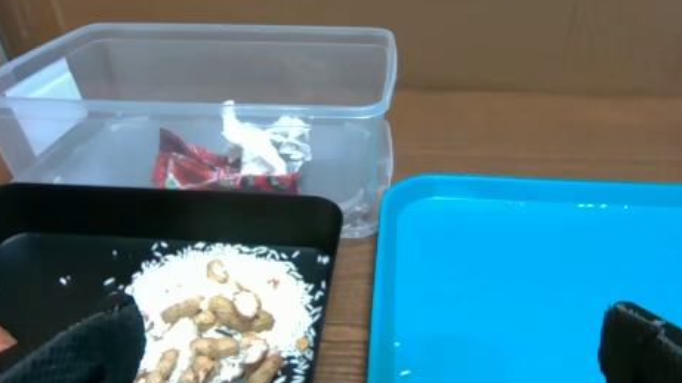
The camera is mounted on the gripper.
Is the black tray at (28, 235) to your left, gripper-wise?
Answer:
yes
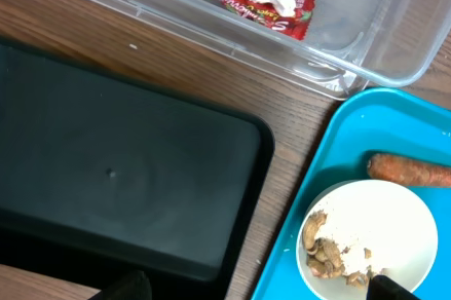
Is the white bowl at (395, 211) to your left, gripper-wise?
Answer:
no
